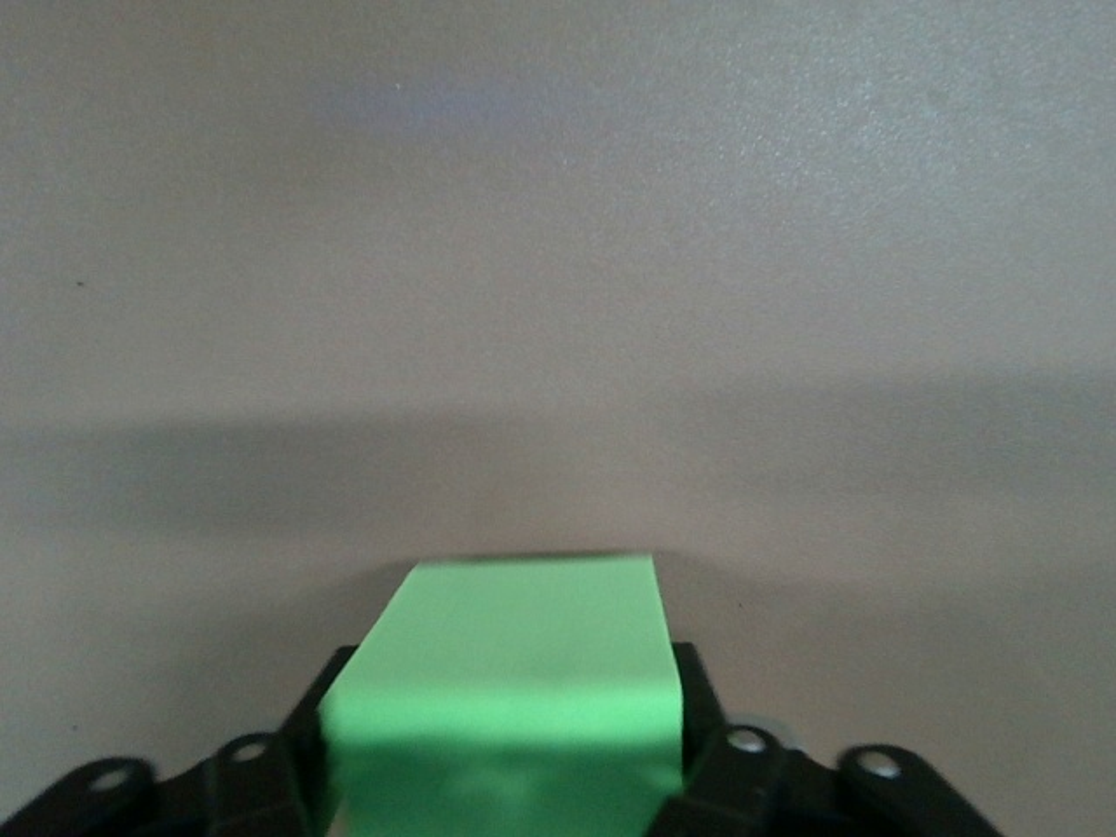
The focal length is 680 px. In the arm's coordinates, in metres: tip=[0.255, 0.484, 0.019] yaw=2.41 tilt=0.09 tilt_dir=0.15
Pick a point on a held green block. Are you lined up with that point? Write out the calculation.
Held green block: at (497, 670)
Spot straight below the gripper: (517, 666)
Offset right in the picture ≈ 0.001 m
Offset up in the picture ≈ 0.024 m
Picture right, in the arm's axes = (cos(yaw), sin(yaw)) = (cos(2.41), sin(2.41)) = (-0.744, 0.668)
Picture up, in the arm's axes = (-sin(yaw), cos(yaw)) = (-0.668, -0.744)
Move = offset right * picture right + offset up * picture up = 0.001 * (-0.744, 0.668) + 0.024 * (-0.668, -0.744) = (-0.017, -0.017) m
Target = tip + move = (0.255, 0.484) + (-0.017, -0.017) = (0.238, 0.467) m
Distance to move = sqrt((-0.017)^2 + (-0.017)^2) = 0.024 m
Lined up (within 0.02 m)? 0.024 >= 0.02, so no
